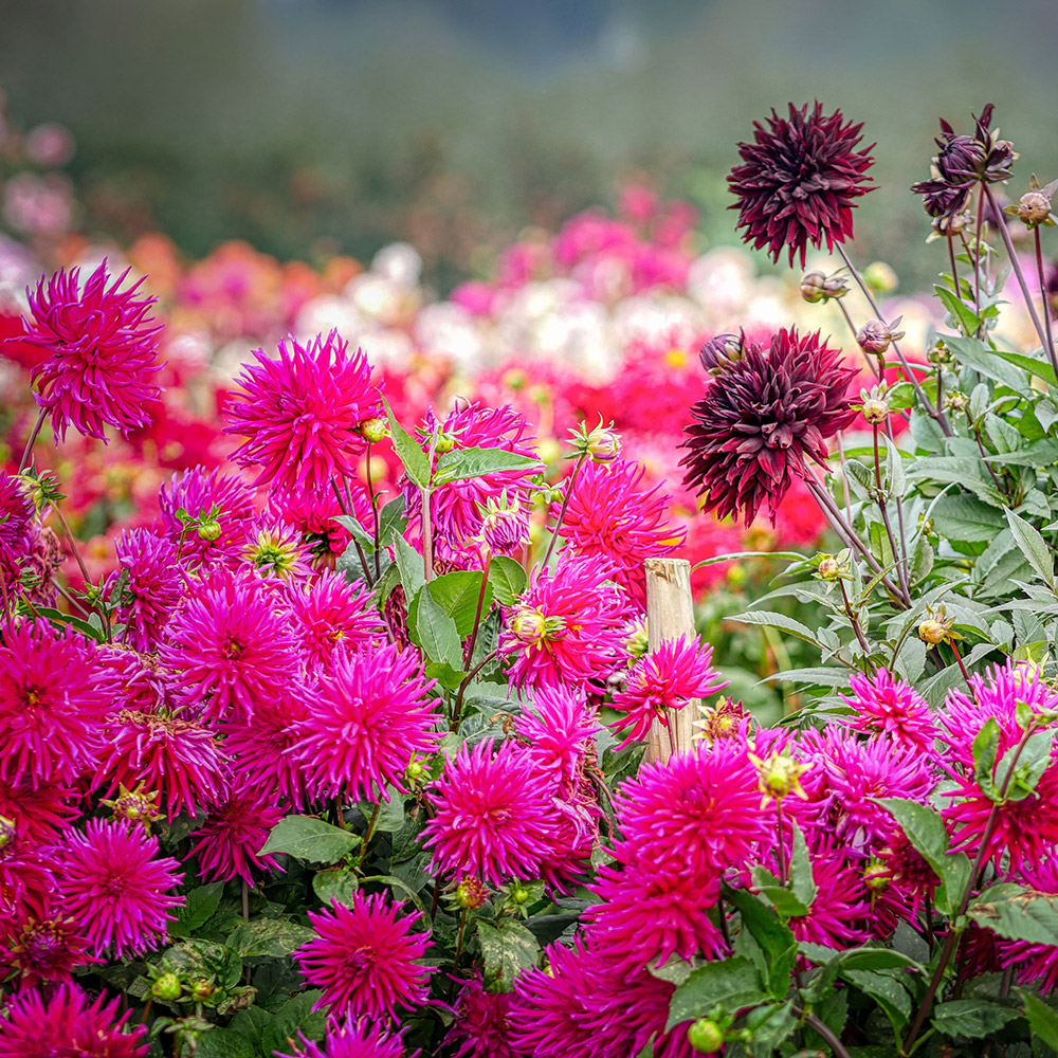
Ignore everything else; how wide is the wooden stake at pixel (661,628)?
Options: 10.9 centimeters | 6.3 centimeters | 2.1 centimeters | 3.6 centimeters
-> 3.6 centimeters
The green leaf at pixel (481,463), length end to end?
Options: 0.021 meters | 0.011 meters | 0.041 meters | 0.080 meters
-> 0.080 meters
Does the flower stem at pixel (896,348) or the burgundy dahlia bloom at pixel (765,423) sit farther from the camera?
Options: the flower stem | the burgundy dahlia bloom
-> the flower stem
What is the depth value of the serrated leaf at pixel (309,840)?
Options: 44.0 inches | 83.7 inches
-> 44.0 inches
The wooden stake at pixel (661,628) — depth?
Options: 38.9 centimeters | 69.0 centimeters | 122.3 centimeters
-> 122.3 centimeters
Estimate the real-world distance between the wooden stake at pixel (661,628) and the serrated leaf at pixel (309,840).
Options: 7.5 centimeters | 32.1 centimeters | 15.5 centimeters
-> 32.1 centimeters
